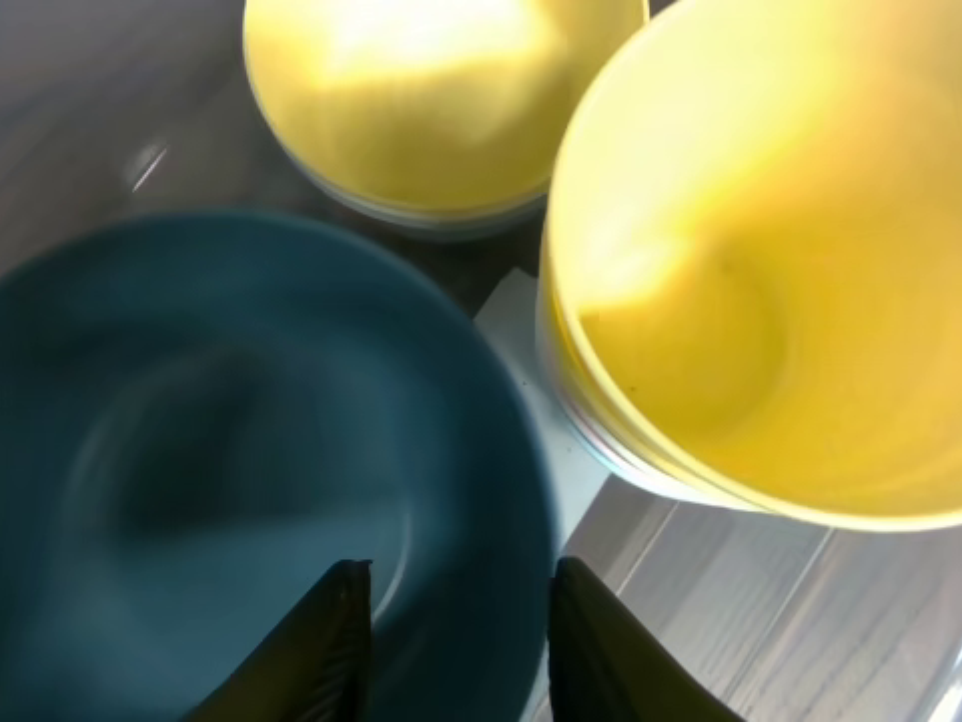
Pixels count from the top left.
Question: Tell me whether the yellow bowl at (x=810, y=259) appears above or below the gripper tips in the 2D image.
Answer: The yellow bowl at (x=810, y=259) appears above the gripper tips in the 2D image.

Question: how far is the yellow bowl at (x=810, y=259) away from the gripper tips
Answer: Distance is 113 millimeters.

